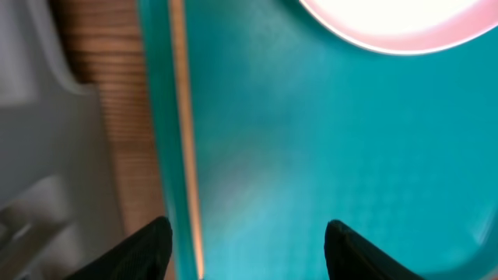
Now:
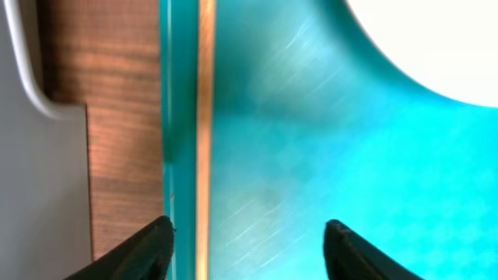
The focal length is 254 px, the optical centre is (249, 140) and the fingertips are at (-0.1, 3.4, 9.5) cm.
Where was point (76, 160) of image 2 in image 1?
[98, 128]
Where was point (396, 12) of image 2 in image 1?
out of view
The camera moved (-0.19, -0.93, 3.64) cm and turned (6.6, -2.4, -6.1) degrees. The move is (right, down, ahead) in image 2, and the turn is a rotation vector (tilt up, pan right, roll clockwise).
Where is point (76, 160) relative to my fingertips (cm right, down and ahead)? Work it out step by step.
Match in image 1: (98, 128)
Lens distortion: small
Corrected for the turn = (98, 128) rotated by (-6.6, 2.4, 6.1) degrees = (113, 142)
Disparity in x = 113 − 76 = 37 px
Pixels from centre = 113 − 249 = -136 px
Depth = (focal length × move right − pixels from centre × move ahead) / disparity = (254 × (-0.19) − (-136) × 3.64) / 37 = (-48.26 − (-495.04)) / 37 = 446.78 / 37 = 12.1 cm
Right of the camera ≈ -8.4 cm
Down from the camera ≈ 1.0 cm
Offset = (right, down, depth) − fingertips = (-8.4, 1.0, 12.1) − (-0.1, 3.4, 9.5) = (-8.3, -2.4, 2.6) cm
If I closed now, would that point be between the fingertips? no
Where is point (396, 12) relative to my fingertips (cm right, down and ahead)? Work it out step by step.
Match in image 1: out of view, so can't triangulate
Depth by eye ≈ 11.5 cm
Right of the camera = (x − centre x) × depth / focal length = (396 − 249) × 11.5 / 254 = 6.7 cm
Down from the camera = (y − centre y) × depth / focal length = (12 − 140) × 11.5 / 254 = -5.8 cm
Offset = (right, down, depth) − fingertips = (6.7, -5.8, 11.5) − (-0.1, 3.4, 9.5) = (6.8, -9.2, 2.0) cm
If I closed now, would that point be between the fingertips? no
